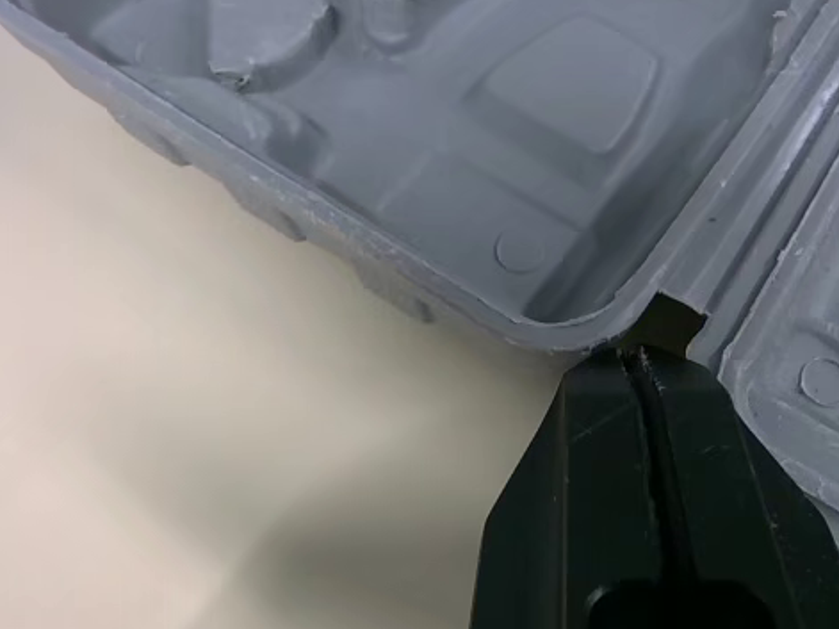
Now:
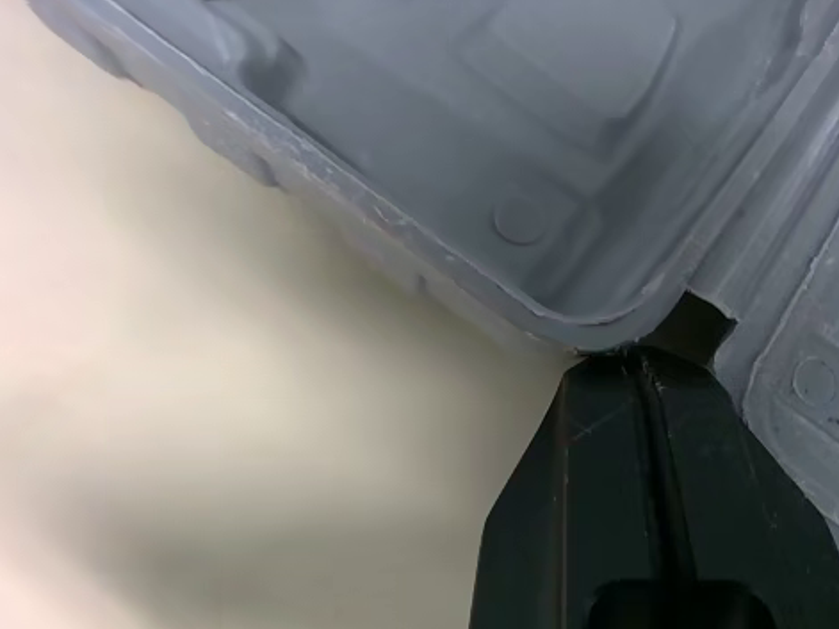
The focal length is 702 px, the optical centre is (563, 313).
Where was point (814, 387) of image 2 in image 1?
moved
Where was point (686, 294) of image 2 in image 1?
moved
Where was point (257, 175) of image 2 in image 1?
moved
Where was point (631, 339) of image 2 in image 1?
moved
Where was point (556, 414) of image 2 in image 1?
on the gripper
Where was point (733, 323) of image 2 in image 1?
moved
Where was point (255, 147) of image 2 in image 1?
moved
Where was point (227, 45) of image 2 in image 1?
moved
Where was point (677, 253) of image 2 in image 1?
moved
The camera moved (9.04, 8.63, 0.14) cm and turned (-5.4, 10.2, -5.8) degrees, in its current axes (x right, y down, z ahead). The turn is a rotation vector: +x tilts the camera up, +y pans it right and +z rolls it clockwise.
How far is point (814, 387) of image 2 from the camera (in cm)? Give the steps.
Same point in image 1: it moved, so can't triangulate
Estimated depth: about 9.8 cm
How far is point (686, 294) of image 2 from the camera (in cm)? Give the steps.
Same point in image 1: it moved, so can't triangulate
Estimated depth: about 8.9 cm
